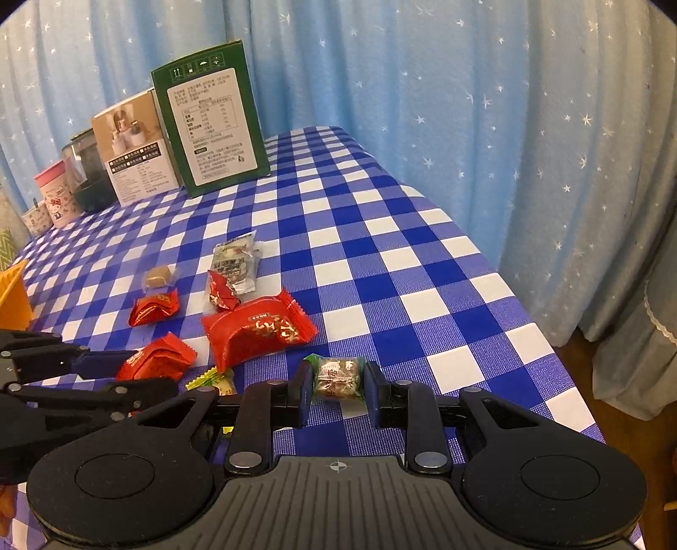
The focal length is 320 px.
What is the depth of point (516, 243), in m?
0.855
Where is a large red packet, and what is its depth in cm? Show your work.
Position in the image: (264, 325)
Opposite edges: (210, 345), (304, 312)
Span in the image = √((304 − 210)² + (345 − 312)²) = 100 px
True span ≈ 6.4 cm
Depth = focal length × true span ÷ span in the image = 320 × 6.4 ÷ 100 = 20.5 cm
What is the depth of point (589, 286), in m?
0.774
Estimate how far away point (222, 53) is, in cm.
29.3
